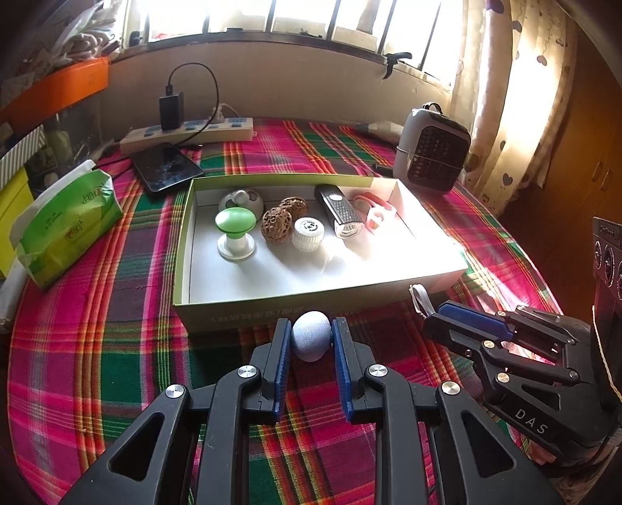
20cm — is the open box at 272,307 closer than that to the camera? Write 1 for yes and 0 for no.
1
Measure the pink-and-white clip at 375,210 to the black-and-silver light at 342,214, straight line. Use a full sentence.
The real-world distance between the pink-and-white clip at 375,210 and the black-and-silver light at 342,214 is approximately 4.8cm.
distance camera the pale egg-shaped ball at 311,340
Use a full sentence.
The pale egg-shaped ball at 311,340 has a depth from the camera of 10.6cm.
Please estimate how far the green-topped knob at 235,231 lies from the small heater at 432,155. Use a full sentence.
The green-topped knob at 235,231 and the small heater at 432,155 are 29.5cm apart.
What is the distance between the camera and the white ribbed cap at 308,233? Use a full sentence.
The white ribbed cap at 308,233 sits 20.2cm from the camera.
